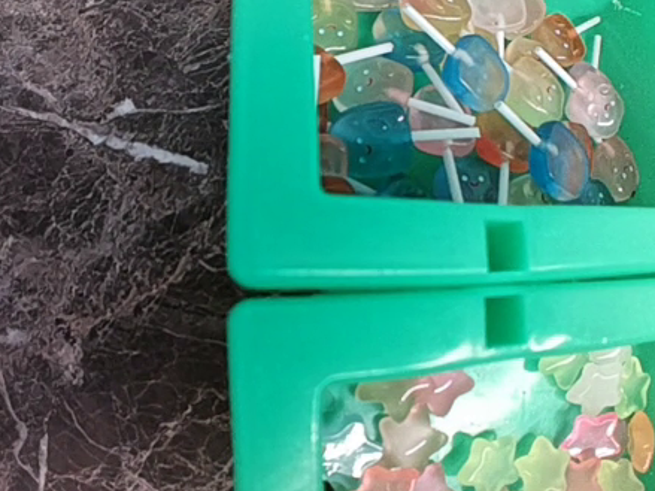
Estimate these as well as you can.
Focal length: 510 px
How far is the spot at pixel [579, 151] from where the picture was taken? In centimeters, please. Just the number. 15.0
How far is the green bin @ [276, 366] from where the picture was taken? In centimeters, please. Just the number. 5.6
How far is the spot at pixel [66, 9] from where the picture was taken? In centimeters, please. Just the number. 18.1
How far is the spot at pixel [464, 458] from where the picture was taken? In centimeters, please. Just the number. 13.8
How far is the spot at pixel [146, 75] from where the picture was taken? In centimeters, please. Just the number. 18.4
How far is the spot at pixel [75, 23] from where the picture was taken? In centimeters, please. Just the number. 18.1
